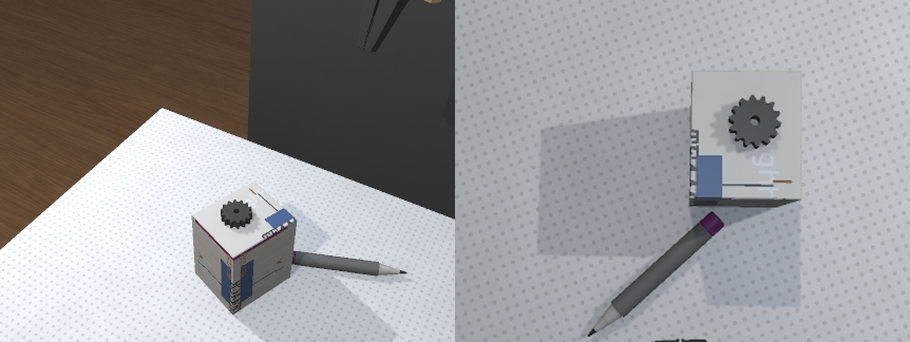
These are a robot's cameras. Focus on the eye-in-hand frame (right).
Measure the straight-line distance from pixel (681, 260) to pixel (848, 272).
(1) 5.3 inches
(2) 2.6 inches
1
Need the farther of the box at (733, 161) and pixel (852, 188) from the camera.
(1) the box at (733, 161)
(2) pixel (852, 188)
2
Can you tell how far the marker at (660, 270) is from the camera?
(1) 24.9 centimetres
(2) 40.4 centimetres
2
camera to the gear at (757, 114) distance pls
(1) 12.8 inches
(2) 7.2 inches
1
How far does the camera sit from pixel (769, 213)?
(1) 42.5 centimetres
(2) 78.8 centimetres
1
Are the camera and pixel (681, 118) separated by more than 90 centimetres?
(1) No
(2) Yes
1
